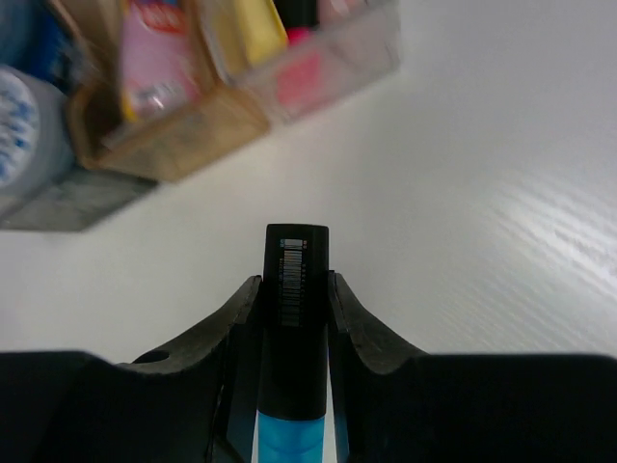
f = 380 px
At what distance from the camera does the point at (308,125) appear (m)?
~0.217 metres
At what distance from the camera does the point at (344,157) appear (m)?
~0.211 metres
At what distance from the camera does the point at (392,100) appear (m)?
~0.205 metres
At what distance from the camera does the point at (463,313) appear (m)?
~0.186 metres
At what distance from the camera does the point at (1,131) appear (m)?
~0.188 metres
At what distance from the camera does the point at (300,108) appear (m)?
~0.199 metres
